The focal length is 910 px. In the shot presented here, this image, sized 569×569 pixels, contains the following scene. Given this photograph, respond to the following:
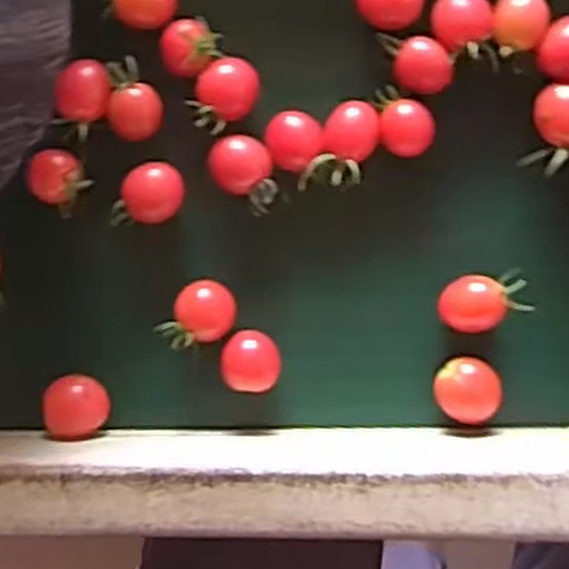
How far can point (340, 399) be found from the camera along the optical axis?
44.6 centimetres

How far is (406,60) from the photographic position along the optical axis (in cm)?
40.2

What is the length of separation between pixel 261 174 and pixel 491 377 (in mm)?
135

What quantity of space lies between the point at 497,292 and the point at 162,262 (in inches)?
6.02

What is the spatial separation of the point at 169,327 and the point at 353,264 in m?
0.10

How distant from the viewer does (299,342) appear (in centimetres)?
44.5

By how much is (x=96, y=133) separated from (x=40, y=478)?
158 millimetres

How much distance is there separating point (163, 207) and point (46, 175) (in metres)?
0.06

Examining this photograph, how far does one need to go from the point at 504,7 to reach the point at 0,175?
22.5 centimetres

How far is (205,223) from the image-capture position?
0.43 meters

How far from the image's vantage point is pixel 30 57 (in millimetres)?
340

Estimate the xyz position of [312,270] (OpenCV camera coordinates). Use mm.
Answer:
(13, -7, 444)

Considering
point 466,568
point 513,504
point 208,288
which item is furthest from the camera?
point 466,568

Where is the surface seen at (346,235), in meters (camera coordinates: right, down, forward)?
(0.029, -0.023, 0.443)

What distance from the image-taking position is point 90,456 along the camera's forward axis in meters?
0.40

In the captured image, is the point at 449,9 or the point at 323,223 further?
the point at 323,223

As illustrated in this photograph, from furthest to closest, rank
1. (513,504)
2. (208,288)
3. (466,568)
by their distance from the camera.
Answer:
(466,568) → (208,288) → (513,504)

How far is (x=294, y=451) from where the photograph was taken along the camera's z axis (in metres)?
0.40

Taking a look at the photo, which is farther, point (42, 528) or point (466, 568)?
point (466, 568)

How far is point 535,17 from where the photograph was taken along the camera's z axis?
0.40 meters

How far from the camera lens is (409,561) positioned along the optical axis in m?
0.91

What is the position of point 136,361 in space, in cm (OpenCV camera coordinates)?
(-7.1, 3.7, 43.3)
